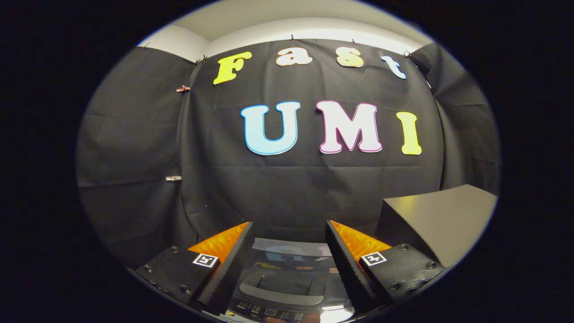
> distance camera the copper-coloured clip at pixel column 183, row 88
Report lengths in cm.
64.1 cm
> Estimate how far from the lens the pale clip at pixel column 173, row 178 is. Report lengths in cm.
66.6 cm
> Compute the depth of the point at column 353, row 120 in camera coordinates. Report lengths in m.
0.577 m
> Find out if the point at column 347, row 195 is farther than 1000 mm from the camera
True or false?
false
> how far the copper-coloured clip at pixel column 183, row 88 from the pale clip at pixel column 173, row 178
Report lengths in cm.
68.8 cm
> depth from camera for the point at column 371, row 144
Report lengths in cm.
57.5 cm
